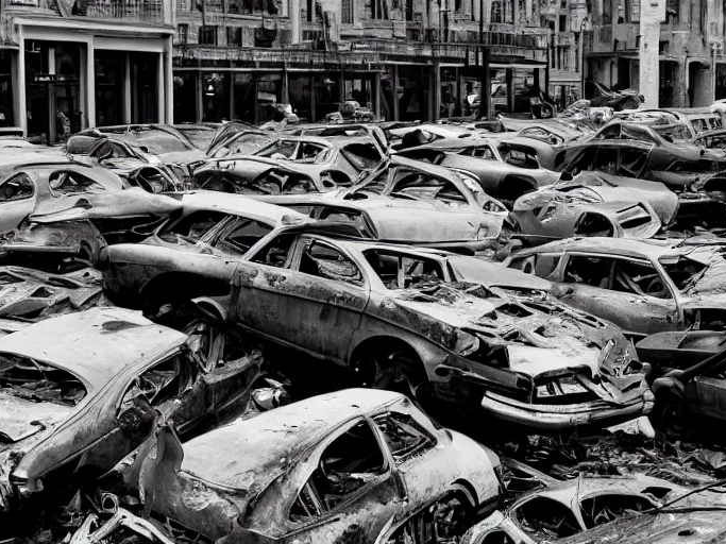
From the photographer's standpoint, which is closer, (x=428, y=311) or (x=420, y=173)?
(x=428, y=311)

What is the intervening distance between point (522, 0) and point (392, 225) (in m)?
44.3

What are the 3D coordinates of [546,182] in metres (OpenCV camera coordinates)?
(3.20, -1.56, 22.30)

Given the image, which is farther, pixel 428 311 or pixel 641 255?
pixel 641 255

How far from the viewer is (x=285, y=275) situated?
11.5 metres

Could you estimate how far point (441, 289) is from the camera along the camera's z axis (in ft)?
36.8

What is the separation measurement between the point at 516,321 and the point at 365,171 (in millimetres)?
10738

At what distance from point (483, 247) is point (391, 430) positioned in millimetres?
8842

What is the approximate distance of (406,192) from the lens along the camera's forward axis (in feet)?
59.0

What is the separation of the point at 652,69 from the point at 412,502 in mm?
55090

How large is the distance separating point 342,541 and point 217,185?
13.1 meters

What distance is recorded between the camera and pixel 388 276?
11.9 meters

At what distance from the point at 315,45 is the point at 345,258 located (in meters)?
35.4

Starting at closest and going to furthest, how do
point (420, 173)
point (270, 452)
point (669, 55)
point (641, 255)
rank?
point (270, 452)
point (641, 255)
point (420, 173)
point (669, 55)

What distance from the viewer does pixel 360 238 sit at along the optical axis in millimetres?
12330

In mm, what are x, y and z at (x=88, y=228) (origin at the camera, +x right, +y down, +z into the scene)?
(-3200, -503, 15022)

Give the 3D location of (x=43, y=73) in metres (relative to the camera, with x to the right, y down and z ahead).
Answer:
(-8.84, -5.48, 35.56)

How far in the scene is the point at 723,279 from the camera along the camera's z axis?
1290 centimetres

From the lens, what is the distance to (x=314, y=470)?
7555 millimetres

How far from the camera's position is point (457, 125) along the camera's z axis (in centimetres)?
2972

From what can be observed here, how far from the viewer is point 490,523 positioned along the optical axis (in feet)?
25.0

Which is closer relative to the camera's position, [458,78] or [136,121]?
[136,121]

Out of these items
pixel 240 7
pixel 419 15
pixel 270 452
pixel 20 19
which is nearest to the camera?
pixel 270 452
